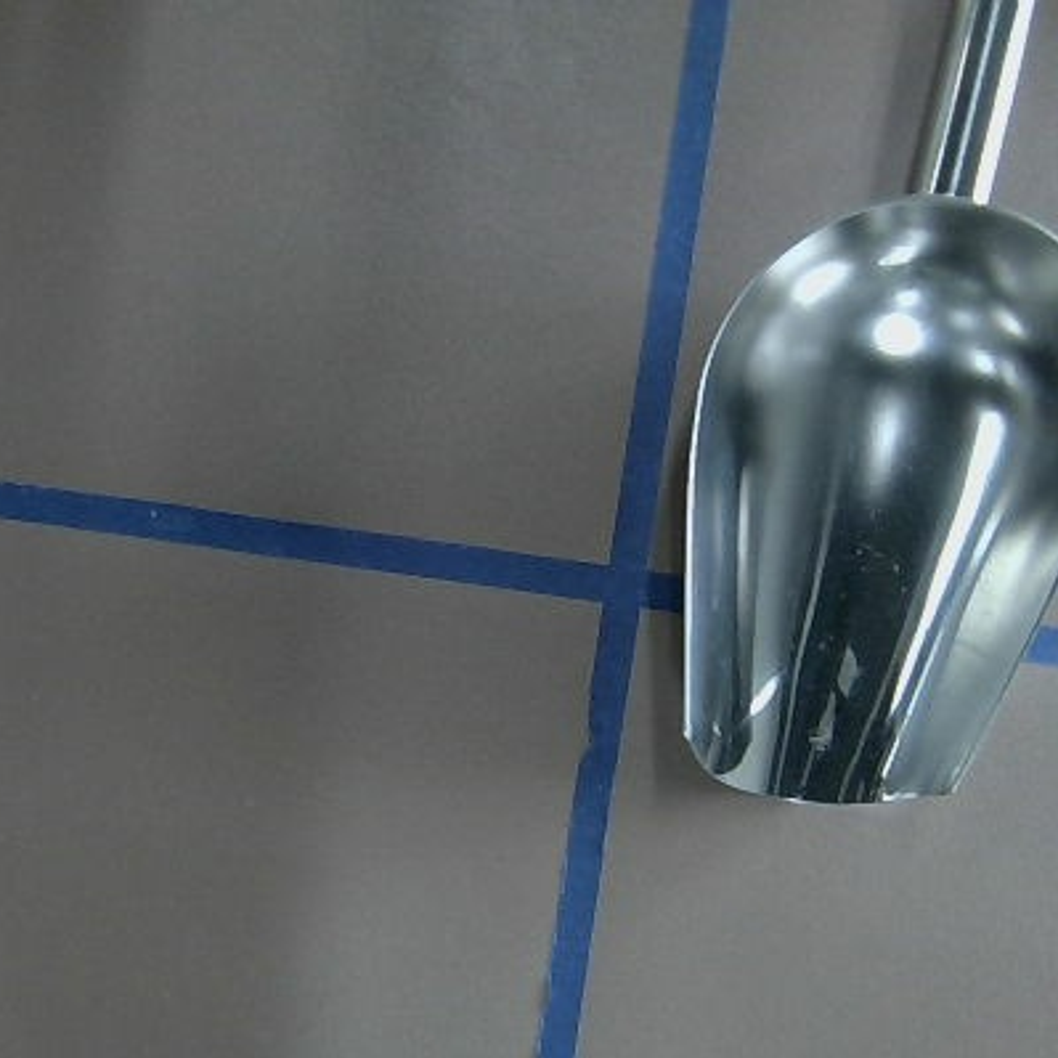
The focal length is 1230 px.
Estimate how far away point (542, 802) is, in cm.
32.5
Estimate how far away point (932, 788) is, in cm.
30.5
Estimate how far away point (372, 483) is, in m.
0.326
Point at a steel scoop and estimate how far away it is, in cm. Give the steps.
Position in the image: (900, 507)
Endpoints: (773, 797), (1015, 97)
Apparent size = √((1015 - 773)² + (797 - 97)²) = 741 px
Real size ≈ 19.3 cm
Distance = focal length · real size / apparent size = 1230 · 19.3 / 741 = 32.0 cm
